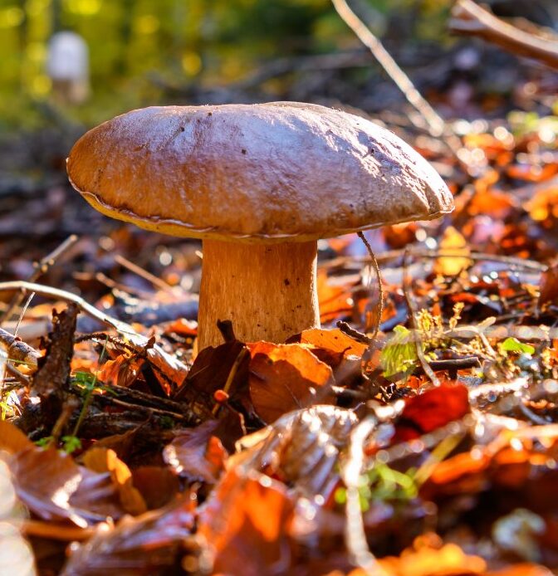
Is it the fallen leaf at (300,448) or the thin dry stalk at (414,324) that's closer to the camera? fallen leaf
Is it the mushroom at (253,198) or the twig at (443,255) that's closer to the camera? mushroom
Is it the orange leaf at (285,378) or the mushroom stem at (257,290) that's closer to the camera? orange leaf
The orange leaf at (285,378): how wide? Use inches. 1.2
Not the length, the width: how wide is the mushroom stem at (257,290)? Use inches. 1.7
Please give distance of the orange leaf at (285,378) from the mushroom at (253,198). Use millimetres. 68
